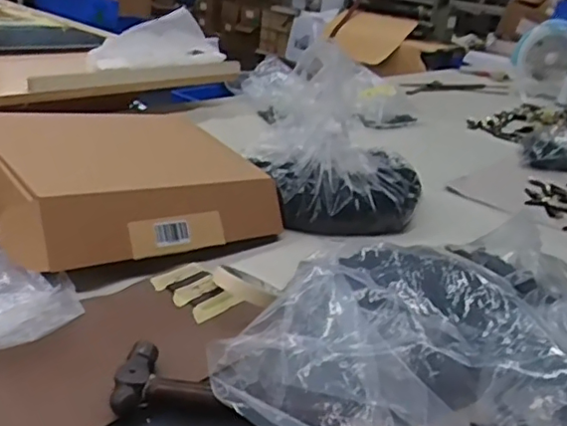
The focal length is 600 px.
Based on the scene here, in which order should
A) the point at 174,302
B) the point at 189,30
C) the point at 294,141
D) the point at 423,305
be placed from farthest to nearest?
1. the point at 189,30
2. the point at 294,141
3. the point at 174,302
4. the point at 423,305

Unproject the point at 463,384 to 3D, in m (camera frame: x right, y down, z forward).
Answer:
(0.169, 0.162, 0.563)

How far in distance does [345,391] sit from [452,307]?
0.161m

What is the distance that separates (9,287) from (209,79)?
982 mm

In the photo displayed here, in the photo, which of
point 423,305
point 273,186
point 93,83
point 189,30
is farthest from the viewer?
point 189,30

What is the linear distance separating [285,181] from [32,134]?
0.389 meters

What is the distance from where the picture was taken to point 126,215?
28.83 inches

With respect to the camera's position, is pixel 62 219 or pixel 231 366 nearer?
pixel 231 366

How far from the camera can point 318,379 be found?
0.513 meters

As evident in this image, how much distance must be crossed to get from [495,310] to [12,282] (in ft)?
1.639

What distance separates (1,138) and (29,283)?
0.297 m

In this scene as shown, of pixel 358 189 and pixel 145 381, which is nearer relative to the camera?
pixel 145 381

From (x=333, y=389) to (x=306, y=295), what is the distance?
5.39 inches

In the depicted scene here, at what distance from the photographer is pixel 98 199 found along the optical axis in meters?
0.706

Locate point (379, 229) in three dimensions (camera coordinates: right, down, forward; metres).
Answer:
(0.159, 0.027, 0.992)

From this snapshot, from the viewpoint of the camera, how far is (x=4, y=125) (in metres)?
0.844

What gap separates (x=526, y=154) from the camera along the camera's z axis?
1.655 meters

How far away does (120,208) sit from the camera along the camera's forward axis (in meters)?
0.726

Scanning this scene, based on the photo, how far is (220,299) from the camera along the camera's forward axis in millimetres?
673

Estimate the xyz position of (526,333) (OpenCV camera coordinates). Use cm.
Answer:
(21.7, 10.8, 53.4)

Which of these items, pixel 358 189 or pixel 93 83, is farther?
pixel 93 83

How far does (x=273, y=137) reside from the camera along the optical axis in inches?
40.40

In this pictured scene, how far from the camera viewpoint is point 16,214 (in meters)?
0.662
